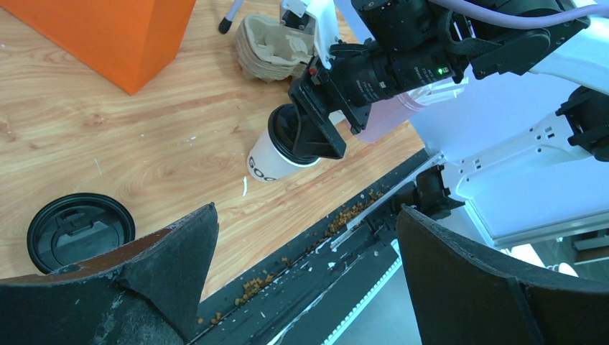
the black lid at pixel (83, 226) left-right offset from the gripper axis (centimeters): left by 24.3
forward distance from the fingertips along the gripper's pointing direction to the white cup at pixel (271, 167) (centimeters): 21.6
depth to the black lid at pixel (83, 226) (centimeters): 33.1
the white cup at pixel (271, 167) lateral side vs the fingertips: left
